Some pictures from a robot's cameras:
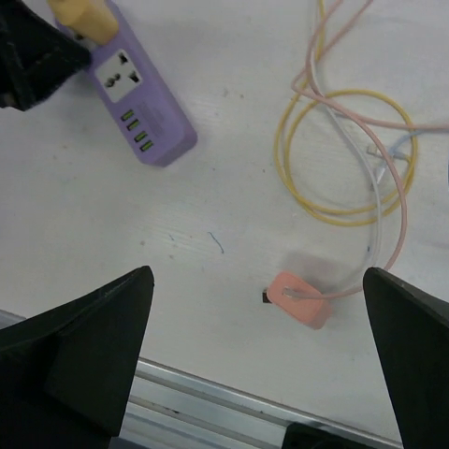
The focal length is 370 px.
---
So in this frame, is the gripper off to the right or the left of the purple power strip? right
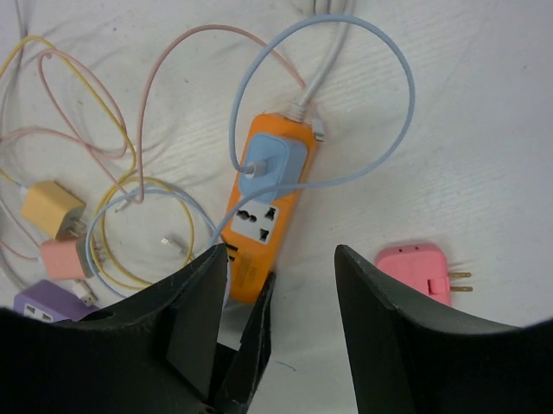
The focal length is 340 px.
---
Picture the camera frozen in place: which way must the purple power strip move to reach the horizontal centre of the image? right
